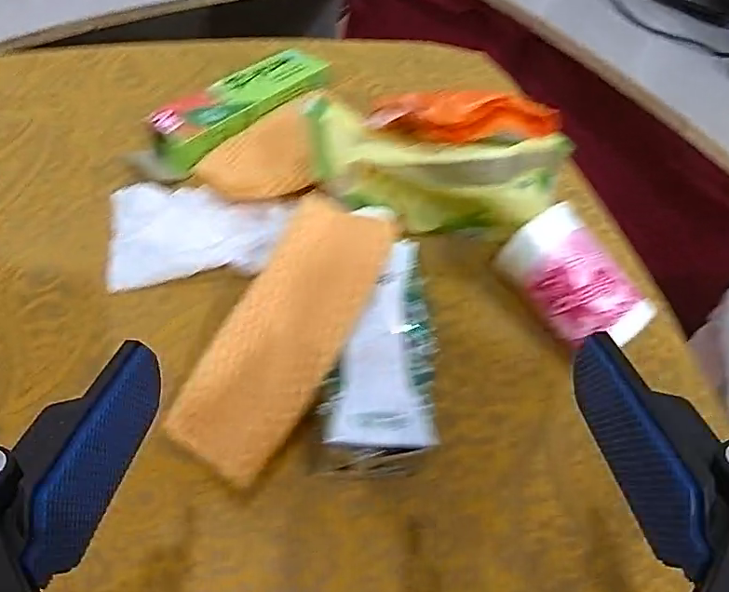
Pixel (563, 10) is at a depth of 58cm.
From pixel (408, 484) to pixel (407, 341) it is 7cm.
Seen from the camera, pixel (407, 341) lies at a depth of 27cm.
Pixel (354, 192) is at a depth of 29cm.
